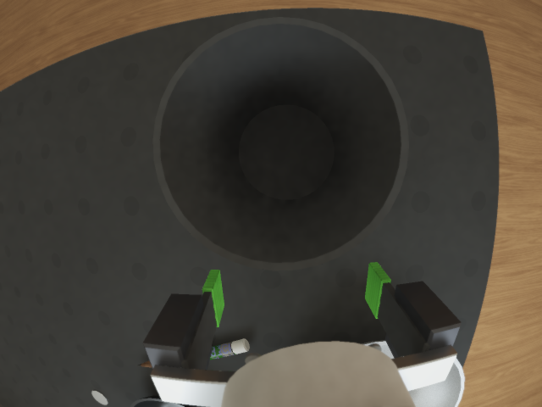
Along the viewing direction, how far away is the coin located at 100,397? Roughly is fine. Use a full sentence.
The estimated depth of the coin located at 100,397 from the camera is 22 cm.
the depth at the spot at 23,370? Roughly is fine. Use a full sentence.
The distance from the camera to the spot at 23,370 is 24 cm.
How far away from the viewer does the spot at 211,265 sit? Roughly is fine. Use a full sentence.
Relative to the camera, the spot at 211,265 sits at a depth of 18 cm.
